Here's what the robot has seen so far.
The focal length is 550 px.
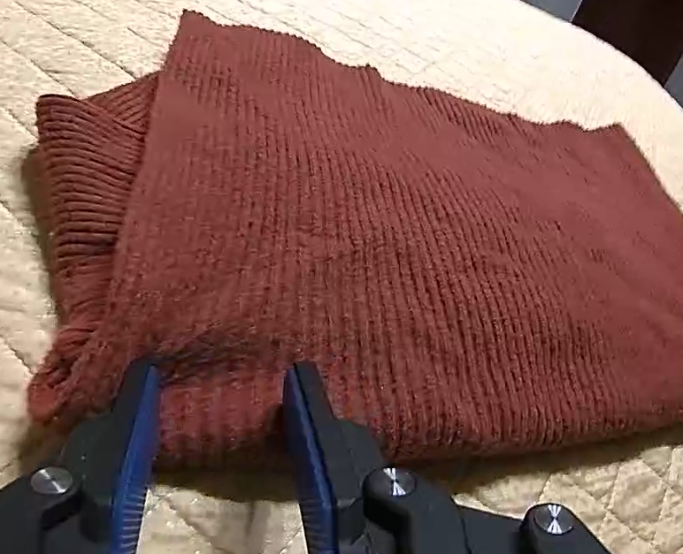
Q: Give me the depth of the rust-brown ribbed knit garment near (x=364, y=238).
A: 7.1 inches or so.
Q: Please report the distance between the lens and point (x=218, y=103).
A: It's 8.0 inches away.
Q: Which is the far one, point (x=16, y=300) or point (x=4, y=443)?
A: Point (x=16, y=300) is further.
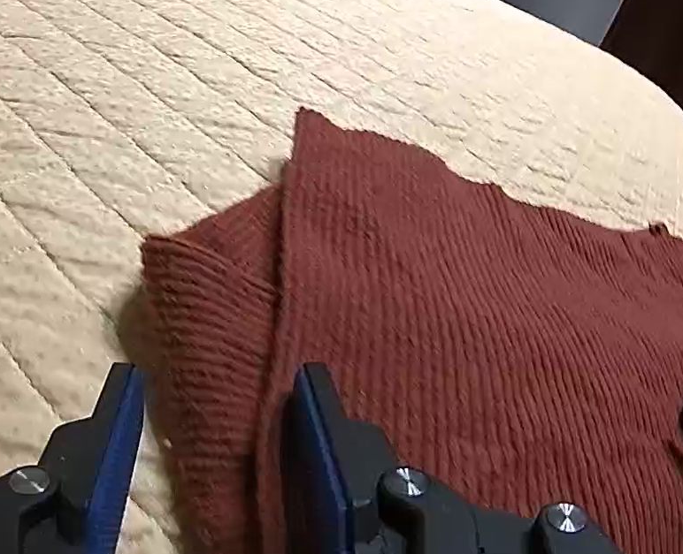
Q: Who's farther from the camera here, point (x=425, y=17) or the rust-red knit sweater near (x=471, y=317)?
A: Point (x=425, y=17), I'd say.
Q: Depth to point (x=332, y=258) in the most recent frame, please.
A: 7.1 inches.
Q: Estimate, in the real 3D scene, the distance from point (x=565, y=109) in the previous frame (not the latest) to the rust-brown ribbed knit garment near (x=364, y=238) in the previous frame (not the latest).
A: Approximately 12.2 inches.
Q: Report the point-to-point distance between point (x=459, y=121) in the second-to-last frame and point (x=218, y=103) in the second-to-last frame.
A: Around 5.3 inches.
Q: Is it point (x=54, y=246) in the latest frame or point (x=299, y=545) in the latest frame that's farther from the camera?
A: Point (x=54, y=246) in the latest frame sits farther back.
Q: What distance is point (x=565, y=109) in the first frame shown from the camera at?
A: Roughly 15.8 inches from the viewpoint.
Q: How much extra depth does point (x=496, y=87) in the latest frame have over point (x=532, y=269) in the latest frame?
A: Point (x=496, y=87) in the latest frame is farther by 6.8 inches.
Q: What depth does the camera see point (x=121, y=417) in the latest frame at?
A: 3.9 inches.
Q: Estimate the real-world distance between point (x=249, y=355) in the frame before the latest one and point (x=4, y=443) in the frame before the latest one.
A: About 2.7 inches.
